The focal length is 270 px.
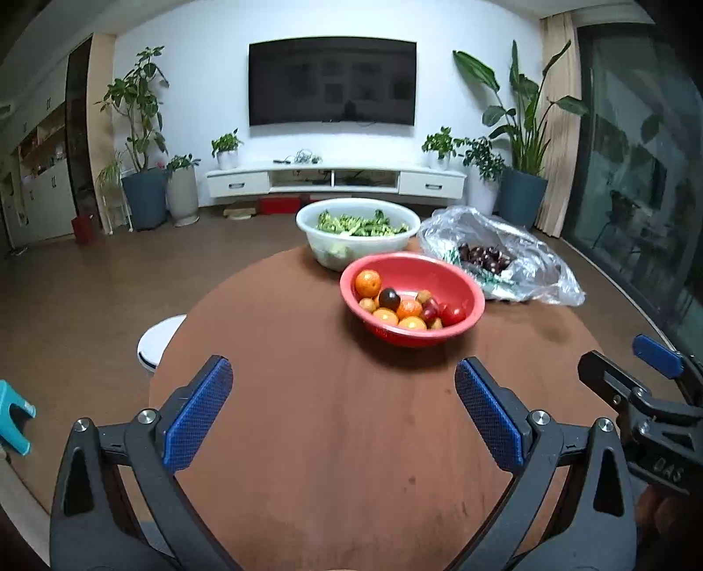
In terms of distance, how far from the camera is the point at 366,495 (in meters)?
0.18

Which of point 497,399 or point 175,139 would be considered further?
point 175,139

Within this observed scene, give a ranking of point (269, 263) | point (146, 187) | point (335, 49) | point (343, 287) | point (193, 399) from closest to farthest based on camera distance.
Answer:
point (193, 399), point (343, 287), point (269, 263), point (335, 49), point (146, 187)

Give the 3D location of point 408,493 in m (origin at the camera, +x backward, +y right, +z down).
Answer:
(-0.176, 0.057, 0.183)

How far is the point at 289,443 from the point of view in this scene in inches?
8.68

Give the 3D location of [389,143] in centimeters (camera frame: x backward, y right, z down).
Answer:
(-201.2, 38.6, -113.8)

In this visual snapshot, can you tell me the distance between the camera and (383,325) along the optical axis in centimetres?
28.6

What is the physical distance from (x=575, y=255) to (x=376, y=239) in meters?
2.38

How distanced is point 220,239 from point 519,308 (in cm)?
185.3

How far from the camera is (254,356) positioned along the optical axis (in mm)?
315

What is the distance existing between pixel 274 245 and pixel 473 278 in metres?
1.48

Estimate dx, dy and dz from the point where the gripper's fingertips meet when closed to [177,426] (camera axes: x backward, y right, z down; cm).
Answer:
(7.0, -4.9, 0.8)

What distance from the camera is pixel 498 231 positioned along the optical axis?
44.7 cm

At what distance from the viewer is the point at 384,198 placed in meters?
2.21

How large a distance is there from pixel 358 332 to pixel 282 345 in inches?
3.99

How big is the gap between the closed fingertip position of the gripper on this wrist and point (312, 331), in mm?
233

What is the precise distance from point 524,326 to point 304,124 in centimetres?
215.0

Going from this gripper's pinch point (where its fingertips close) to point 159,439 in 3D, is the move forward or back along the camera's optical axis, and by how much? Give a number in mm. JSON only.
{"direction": "back", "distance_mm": 76}

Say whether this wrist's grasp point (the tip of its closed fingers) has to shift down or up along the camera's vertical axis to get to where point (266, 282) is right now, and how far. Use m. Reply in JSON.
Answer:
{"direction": "up", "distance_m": 0.034}

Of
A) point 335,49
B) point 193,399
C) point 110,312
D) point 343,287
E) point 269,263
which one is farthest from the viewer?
point 335,49

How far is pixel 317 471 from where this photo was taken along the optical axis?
19.7 centimetres

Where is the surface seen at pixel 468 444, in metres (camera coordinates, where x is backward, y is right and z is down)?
(-0.212, 0.124, 0.161)

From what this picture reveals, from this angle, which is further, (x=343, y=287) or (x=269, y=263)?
(x=269, y=263)

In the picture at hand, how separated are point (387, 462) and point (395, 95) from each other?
2.29 m

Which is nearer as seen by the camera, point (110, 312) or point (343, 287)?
point (343, 287)

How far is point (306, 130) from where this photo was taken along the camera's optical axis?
1.96 meters

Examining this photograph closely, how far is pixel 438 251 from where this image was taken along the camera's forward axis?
1.422 feet
